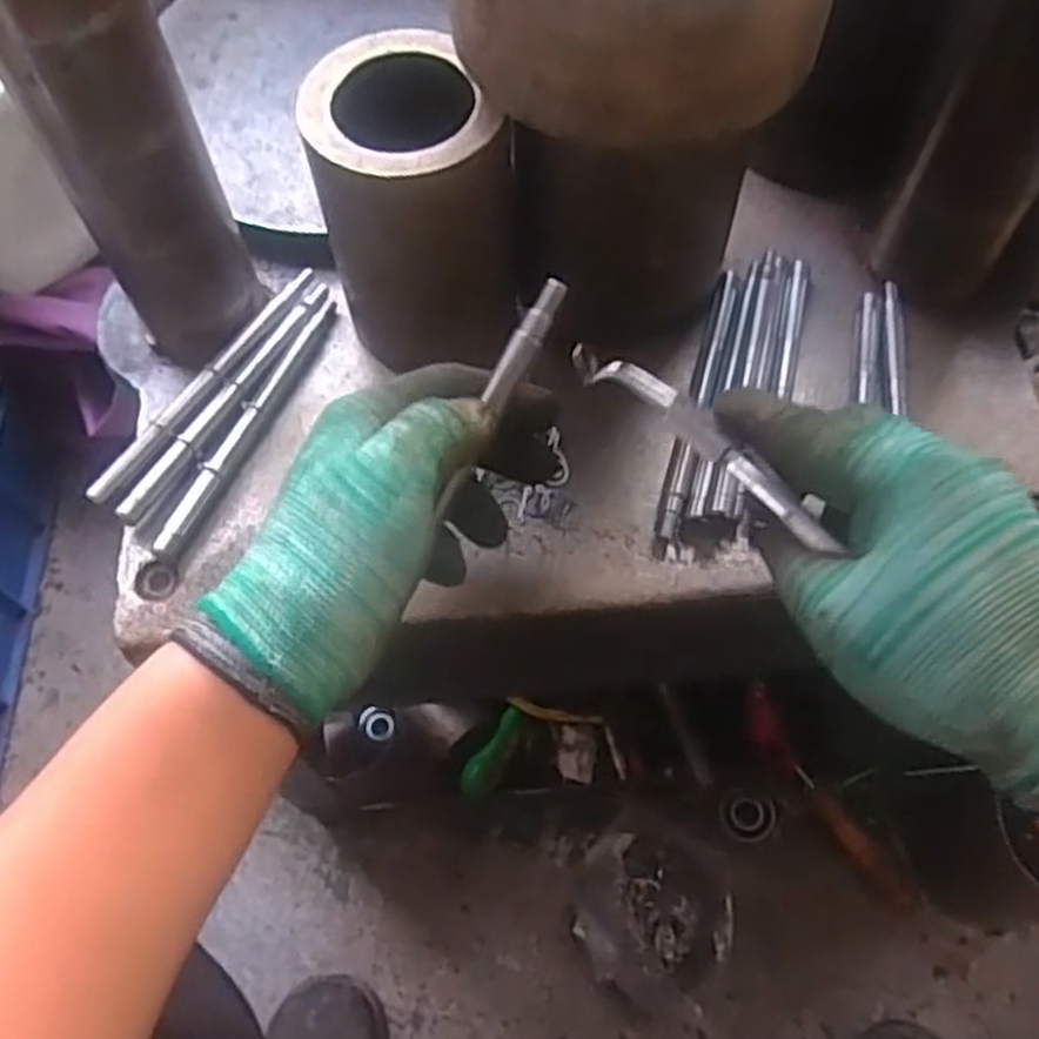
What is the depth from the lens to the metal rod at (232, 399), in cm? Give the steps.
Edges: (327, 285), (124, 521)
Physical span parallel to the image plane ≈ 15.7 cm
Apparent span = √((327 - 124)² + (521 - 285)²) = 311 px
Focal length ≈ 930 px
Depth = focal length × physical span / apparent span = 930 × 15.7 / 311 = 46.9 cm
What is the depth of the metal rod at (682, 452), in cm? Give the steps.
Edges: (726, 270), (662, 558)
Physical span parallel to the image plane ≈ 14.9 cm
Apparent span = √((726 - 662)² + (558 - 270)²) = 295 px
Depth = focal length × physical span / apparent span = 930 × 14.9 / 295 = 47.0 cm
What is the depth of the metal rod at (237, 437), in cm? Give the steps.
Edges: (332, 300), (159, 561)
Physical span parallel to the image plane ≈ 15.7 cm
Apparent span = √((332 - 159)² + (561 - 300)²) = 313 px
Depth = focal length × physical span / apparent span = 930 × 15.7 / 313 = 46.6 cm
